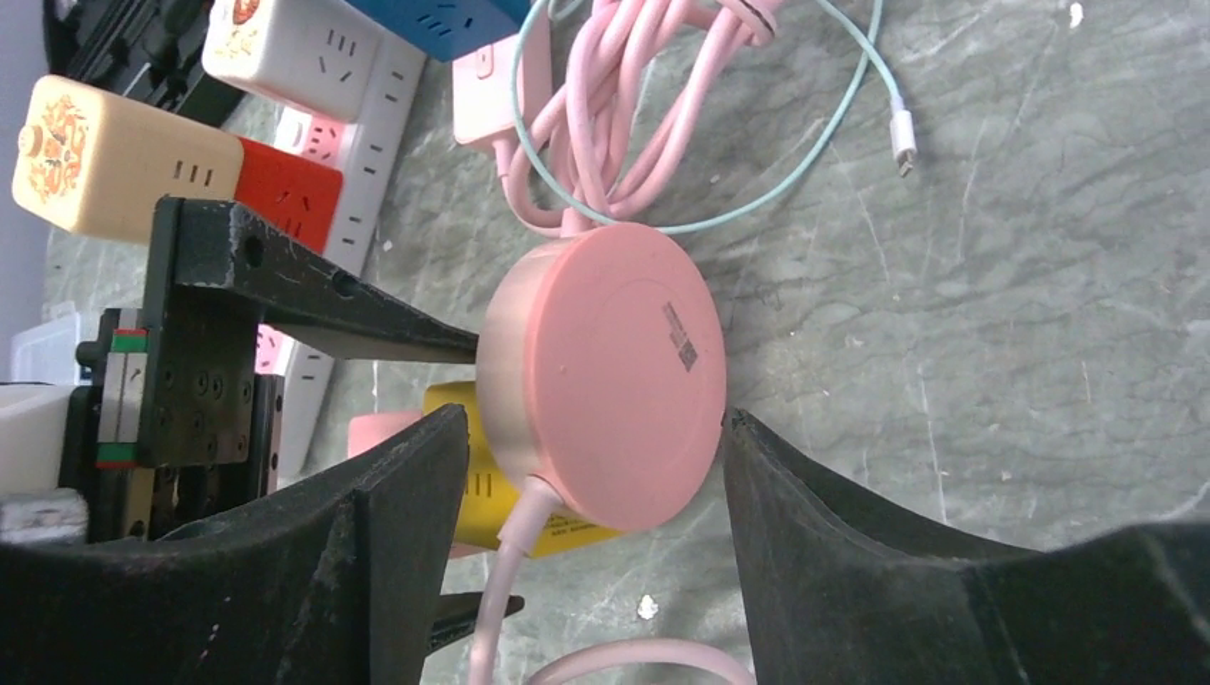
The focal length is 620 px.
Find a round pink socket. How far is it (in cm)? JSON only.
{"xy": [602, 357], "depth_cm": 18.9}
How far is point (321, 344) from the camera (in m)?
0.20
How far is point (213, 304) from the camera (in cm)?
15.3
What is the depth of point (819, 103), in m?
0.24
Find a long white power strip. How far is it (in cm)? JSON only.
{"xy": [354, 146], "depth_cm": 33.9}
